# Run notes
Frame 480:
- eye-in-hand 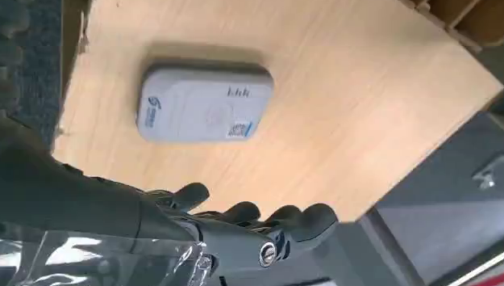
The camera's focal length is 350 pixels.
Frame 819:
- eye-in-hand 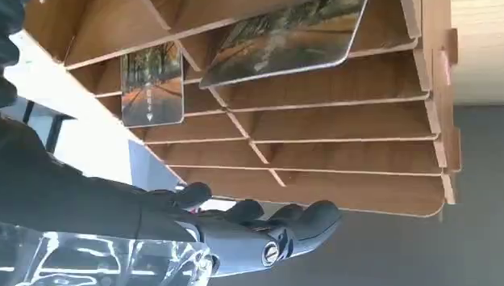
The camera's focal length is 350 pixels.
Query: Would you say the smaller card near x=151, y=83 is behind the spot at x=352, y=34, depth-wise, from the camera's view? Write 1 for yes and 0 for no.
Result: 1
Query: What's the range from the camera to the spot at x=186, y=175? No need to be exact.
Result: about 278 mm
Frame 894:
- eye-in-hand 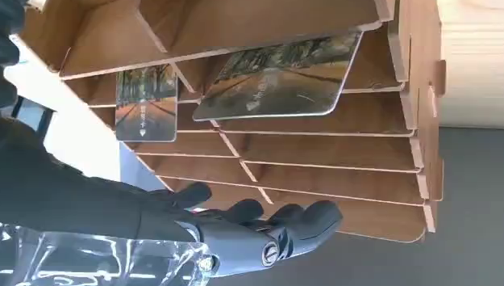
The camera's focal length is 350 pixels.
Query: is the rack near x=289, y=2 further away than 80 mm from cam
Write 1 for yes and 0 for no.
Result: 1
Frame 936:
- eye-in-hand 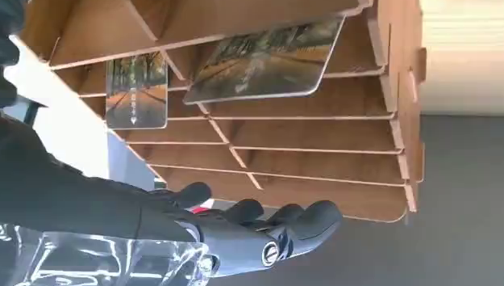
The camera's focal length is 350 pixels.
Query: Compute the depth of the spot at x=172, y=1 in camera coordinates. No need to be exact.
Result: about 169 mm
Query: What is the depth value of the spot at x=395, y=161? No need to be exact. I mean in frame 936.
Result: about 189 mm
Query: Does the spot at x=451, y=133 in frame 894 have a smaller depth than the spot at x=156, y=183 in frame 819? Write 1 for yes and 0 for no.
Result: 1
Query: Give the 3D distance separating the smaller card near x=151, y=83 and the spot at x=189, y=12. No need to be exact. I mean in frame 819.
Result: about 54 mm
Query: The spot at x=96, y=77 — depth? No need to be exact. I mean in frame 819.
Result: about 227 mm
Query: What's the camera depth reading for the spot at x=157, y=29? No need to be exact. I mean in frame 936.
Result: about 163 mm
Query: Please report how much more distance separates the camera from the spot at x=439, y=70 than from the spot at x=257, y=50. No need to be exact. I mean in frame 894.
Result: about 67 mm
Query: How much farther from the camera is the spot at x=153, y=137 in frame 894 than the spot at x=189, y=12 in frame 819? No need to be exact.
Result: 37 mm
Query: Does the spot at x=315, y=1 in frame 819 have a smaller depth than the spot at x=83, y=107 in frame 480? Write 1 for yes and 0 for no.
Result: 1
